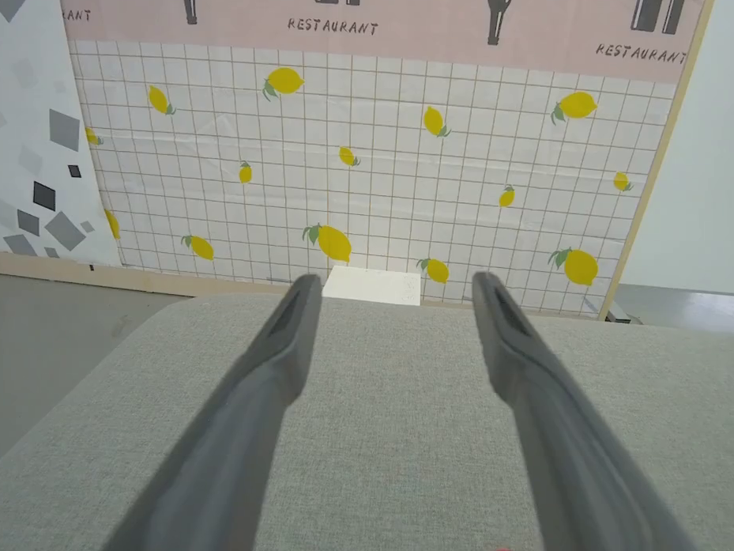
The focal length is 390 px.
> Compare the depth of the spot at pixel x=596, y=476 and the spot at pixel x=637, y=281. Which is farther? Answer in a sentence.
In terms of distance to the camera, between the spot at pixel x=596, y=476 and the spot at pixel x=637, y=281 the larger belongs to the spot at pixel x=637, y=281.
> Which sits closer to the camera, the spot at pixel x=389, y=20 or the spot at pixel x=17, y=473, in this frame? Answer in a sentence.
The nearer to the camera, of the spot at pixel x=389, y=20 and the spot at pixel x=17, y=473, is the spot at pixel x=17, y=473.
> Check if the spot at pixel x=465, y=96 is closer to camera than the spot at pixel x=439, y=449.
no
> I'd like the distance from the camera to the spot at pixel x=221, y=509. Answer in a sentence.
Looking through the camera, the spot at pixel x=221, y=509 is about 5.9 cm away.
